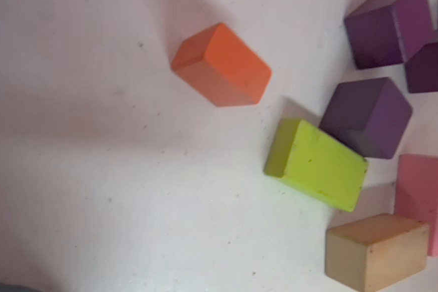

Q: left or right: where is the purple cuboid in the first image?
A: right
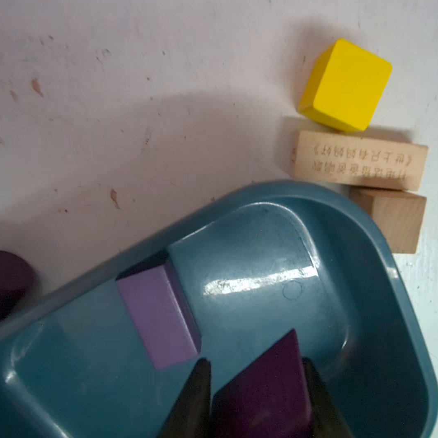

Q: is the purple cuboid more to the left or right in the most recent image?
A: left
